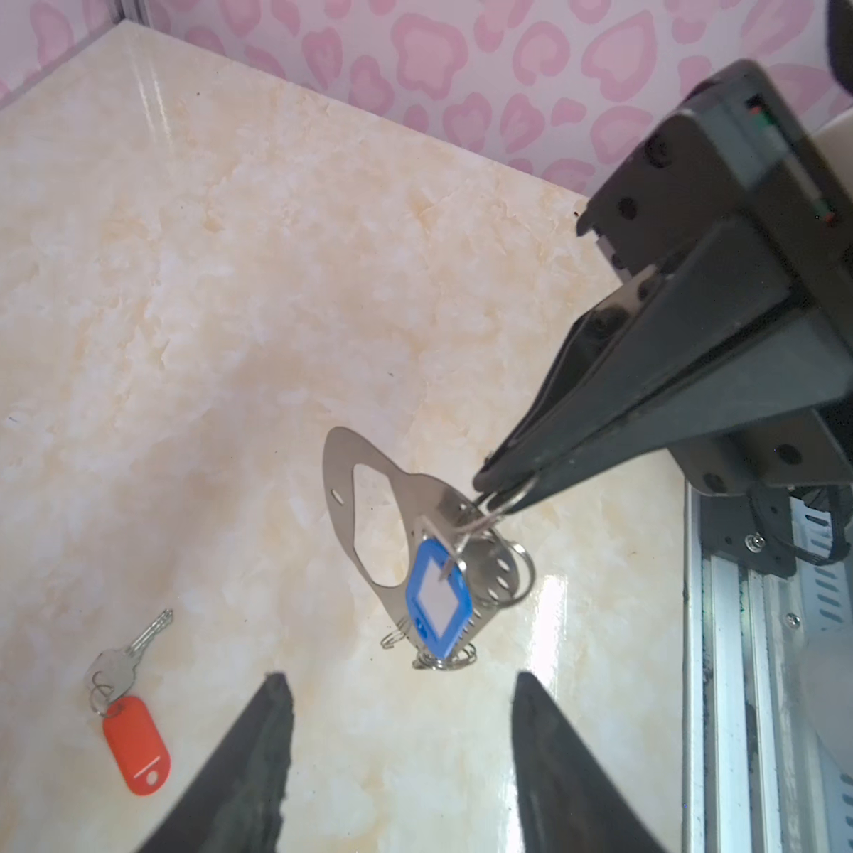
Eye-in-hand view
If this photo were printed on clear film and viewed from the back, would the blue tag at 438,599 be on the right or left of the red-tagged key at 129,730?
left
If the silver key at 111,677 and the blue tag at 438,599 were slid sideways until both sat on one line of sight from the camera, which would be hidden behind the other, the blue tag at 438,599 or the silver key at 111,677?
the silver key
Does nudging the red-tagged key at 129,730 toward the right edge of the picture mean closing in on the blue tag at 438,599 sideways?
yes
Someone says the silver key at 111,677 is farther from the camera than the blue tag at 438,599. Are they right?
yes
